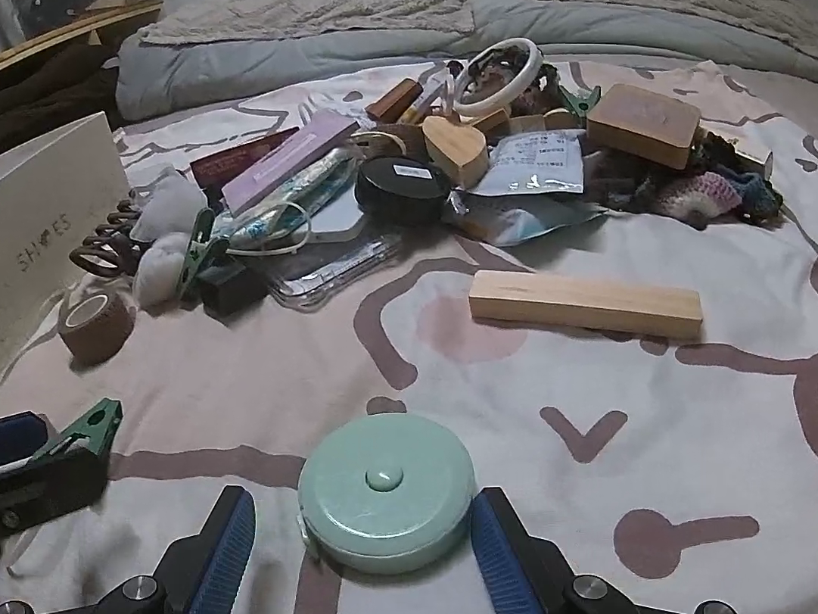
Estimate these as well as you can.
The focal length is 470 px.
If the wooden block at (585,304) and the mint-green round tape measure got mixed up and traded places, where would the mint-green round tape measure sit relative to the wooden block at (585,304) afterward, right or left?
right
Should a rope on the wooden block at (585,304) be pulled leftwards to centre it in the frame?
yes
If pixels are streamed from the bottom row upward, does the mint-green round tape measure arrive after the wooden block at (585,304)?
no
Moving your eyes downward from the top of the picture, which do you hit first: the wooden block at (585,304) or the mint-green round tape measure?
the wooden block
